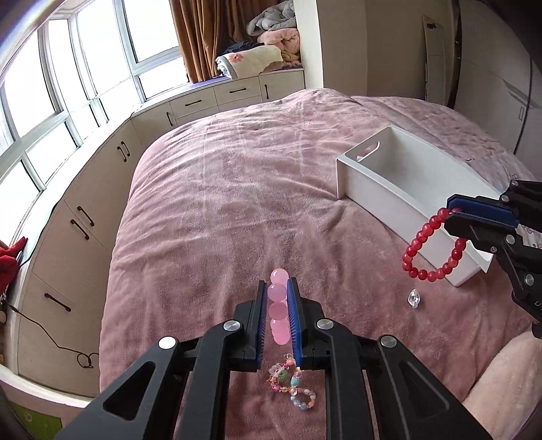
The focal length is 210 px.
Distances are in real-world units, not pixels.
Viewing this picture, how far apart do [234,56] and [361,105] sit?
3.793 feet

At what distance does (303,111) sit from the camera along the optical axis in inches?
23.36

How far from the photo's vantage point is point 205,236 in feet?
1.158

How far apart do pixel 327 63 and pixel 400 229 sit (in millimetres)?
1342

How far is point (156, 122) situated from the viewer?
128.8 cm

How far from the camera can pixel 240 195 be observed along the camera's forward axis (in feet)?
1.332

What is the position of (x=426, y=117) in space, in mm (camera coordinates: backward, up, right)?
(-638, 524, 693)

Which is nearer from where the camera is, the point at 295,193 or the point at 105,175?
the point at 295,193

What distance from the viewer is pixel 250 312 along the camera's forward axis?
9.4 cm

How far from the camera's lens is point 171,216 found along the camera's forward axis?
1.285 feet

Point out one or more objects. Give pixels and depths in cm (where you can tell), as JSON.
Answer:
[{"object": "bed", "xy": [236, 189], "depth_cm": 41.9}, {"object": "red bracelet", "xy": [427, 250]}]

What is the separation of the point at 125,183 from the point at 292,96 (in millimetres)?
1118

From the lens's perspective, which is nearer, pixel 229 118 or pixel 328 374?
pixel 328 374

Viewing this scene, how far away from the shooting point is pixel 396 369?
5.0cm

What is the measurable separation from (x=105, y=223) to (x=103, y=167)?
1.114 feet

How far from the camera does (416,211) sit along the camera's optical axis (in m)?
0.240

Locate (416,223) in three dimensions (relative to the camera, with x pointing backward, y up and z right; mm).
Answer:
(-254, 14, 211)

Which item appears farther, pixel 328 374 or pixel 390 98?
pixel 390 98
